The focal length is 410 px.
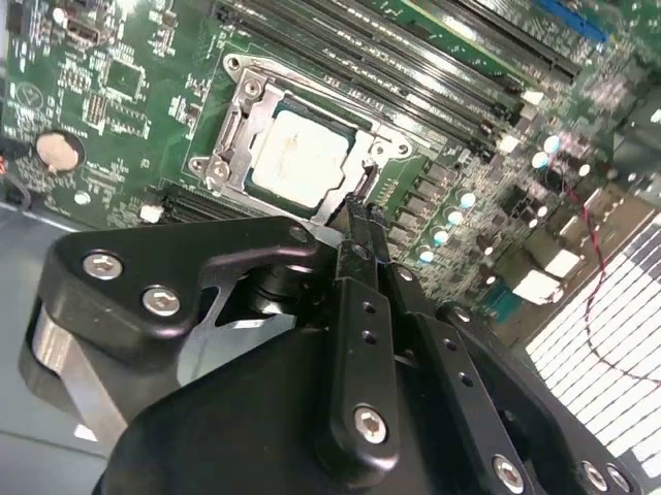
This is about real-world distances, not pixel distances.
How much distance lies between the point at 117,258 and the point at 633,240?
0.23 m

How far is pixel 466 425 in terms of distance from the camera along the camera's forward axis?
0.229 feet

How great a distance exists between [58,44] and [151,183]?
7.4cm

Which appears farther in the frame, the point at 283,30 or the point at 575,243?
the point at 575,243

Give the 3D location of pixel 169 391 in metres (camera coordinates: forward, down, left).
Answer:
(0.067, 0.024, 0.026)

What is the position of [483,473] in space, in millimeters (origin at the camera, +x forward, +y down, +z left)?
(62, 35, -24)

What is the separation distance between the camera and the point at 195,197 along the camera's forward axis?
0.22 metres

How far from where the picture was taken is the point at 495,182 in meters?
0.23

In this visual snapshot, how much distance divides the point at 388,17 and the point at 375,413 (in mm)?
170

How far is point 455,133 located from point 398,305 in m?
0.13

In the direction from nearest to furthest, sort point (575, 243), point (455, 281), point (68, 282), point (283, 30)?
point (68, 282) < point (283, 30) < point (575, 243) < point (455, 281)

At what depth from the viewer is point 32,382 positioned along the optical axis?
0.254ft

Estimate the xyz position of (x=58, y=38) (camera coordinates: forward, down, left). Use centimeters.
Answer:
(18.6, -9.5, 12.4)

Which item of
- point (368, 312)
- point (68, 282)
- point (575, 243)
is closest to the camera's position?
point (68, 282)

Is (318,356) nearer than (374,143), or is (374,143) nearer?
(318,356)

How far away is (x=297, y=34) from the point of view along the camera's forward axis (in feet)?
0.61

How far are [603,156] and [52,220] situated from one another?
1.001ft

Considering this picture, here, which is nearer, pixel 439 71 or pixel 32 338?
pixel 32 338

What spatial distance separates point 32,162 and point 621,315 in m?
0.31

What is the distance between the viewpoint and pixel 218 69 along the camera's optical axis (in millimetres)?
194

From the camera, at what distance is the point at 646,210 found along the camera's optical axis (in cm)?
19.9

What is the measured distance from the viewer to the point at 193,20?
0.18m

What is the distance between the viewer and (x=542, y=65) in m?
0.19
